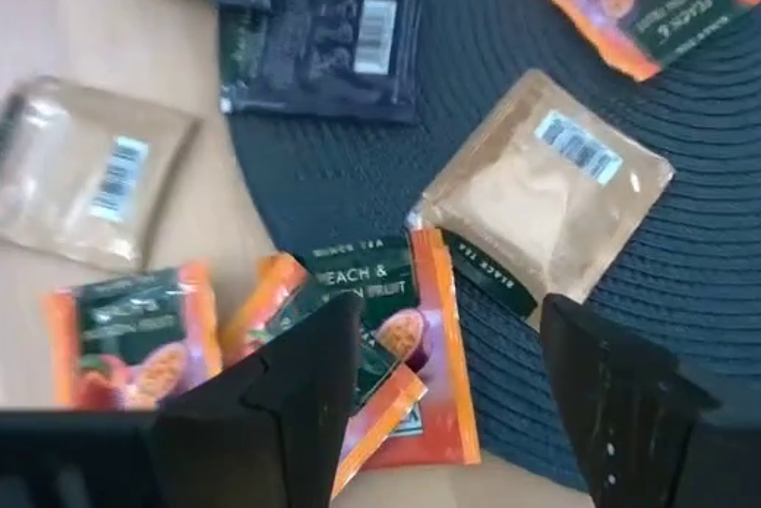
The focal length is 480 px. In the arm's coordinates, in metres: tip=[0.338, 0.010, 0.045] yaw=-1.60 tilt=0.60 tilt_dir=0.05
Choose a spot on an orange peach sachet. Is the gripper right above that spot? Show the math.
Orange peach sachet: at (381, 311)
Where the gripper would land: (449, 334)
Gap right in the picture ≈ -0.022 m
Gap up in the picture ≈ 0.007 m
Picture right, in the arm's axes = (cos(yaw), sin(yaw)) = (cos(-1.60), sin(-1.60)) = (-0.029, -1.000)
Picture up, in the arm's axes = (-sin(yaw), cos(yaw)) = (1.000, -0.029)
Move = gap right × picture right + gap up × picture up = -0.022 × (-0.029, -1.000) + 0.007 × (1.000, -0.029) = (0.008, 0.022) m
Target = tip + move = (0.338, 0.010) + (0.008, 0.022) = (0.346, 0.032) m
Distance to move = √(0.008² + 0.022²) = 0.023 m
Lined up (within 0.02 m)? 0.023 ≥ 0.02, so no
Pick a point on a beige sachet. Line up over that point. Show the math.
Beige sachet: at (550, 201)
Where the gripper would land: (449, 334)
Gap right in the picture ≈ 0.036 m
Gap up in the picture ≈ 0.045 m
Picture right, in the arm's axes = (cos(yaw), sin(yaw)) = (cos(-1.60), sin(-1.60)) = (-0.029, -1.000)
Picture up, in the arm's axes = (-sin(yaw), cos(yaw)) = (1.000, -0.029)
Move = gap right × picture right + gap up × picture up = 0.036 × (-0.029, -1.000) + 0.045 × (1.000, -0.029) = (0.044, -0.037) m
Target = tip + move = (0.338, 0.010) + (0.044, -0.037) = (0.382, -0.027) m
Distance to move = √(0.044² + (-0.037)²) = 0.057 m
Already lined up (within 0.02 m)? 0.057 ≥ 0.02, so no
